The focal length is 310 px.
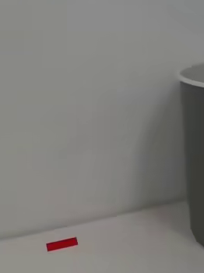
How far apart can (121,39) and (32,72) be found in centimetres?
12.2

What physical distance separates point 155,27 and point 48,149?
21.6 cm

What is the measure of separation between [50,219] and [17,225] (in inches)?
2.01

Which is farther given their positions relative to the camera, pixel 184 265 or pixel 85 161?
pixel 85 161

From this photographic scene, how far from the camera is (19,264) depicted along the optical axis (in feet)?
1.340

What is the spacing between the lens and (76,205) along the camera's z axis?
469mm

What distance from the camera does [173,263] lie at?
0.387 m

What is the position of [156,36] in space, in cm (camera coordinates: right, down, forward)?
(7.1, -13.2, 41.2)

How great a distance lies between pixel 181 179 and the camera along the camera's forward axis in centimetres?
50.0

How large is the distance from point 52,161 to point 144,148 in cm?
13.9

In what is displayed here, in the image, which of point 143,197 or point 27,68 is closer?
point 27,68

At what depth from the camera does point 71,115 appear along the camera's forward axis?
421 mm

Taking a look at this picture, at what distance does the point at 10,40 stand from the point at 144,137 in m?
0.225

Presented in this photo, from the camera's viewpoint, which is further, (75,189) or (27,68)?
(75,189)

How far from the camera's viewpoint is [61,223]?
18.69 inches

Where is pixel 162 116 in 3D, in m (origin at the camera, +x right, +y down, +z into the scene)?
(0.089, -0.029, 0.454)

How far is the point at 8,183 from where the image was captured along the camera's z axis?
17.00 inches

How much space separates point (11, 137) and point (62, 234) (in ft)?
0.551

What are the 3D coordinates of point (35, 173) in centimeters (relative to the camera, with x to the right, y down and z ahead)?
(-9.5, 5.3, 43.7)

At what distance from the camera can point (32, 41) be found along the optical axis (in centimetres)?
37.9

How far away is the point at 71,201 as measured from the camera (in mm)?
465
